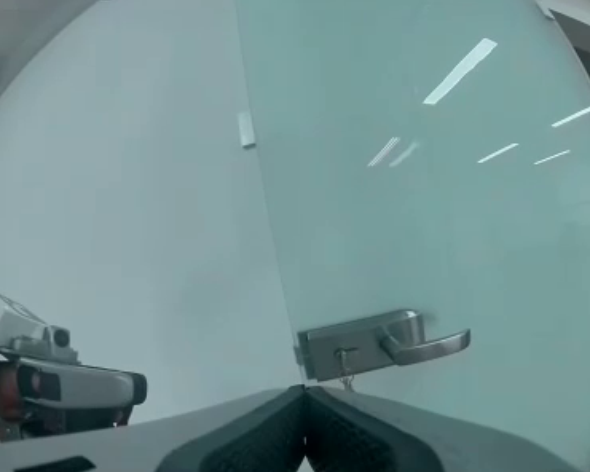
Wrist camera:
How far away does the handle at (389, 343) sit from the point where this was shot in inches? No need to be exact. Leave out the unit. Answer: 11
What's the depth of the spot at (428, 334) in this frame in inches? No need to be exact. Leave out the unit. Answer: 12
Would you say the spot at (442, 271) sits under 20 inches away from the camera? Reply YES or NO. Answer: YES
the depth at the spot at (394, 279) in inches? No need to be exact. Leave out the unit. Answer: 12
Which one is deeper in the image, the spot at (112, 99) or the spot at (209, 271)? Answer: spot at (112, 99)
